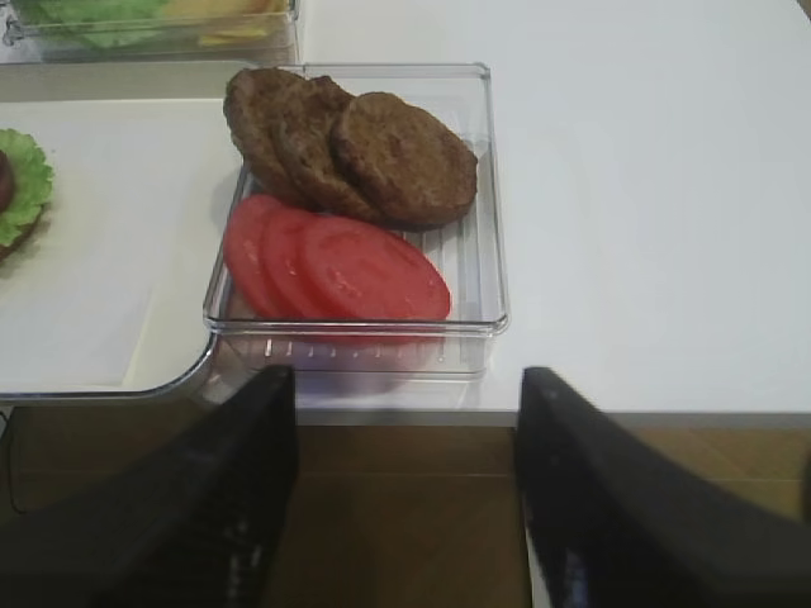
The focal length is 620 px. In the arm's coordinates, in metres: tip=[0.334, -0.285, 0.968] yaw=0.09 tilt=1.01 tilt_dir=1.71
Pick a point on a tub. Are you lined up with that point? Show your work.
Tub: pixel (461, 269)
Where the gripper would land if it went straight down: (437, 600)
Error right in the image ≈ 0.019 m
Error up in the image ≈ 0.165 m
Image right, in the arm's axes = (cos(yaw), sin(yaw)) = (cos(0.09), sin(0.09)) = (0.996, 0.090)
Image up, in the arm's axes = (-sin(yaw), cos(yaw)) = (-0.090, 0.996)
Move = error right * image right + error up * image up = 0.019 * (0.996, 0.090) + 0.165 * (-0.090, 0.996) = (0.004, 0.166) m
Goal = tip + move = (0.334, -0.285) + (0.004, 0.166) = (0.338, -0.119) m
Distance to move = sqrt(0.004^2 + 0.166^2) = 0.166 m
Lined up (within 0.02 m)? 0.166 >= 0.02, so no
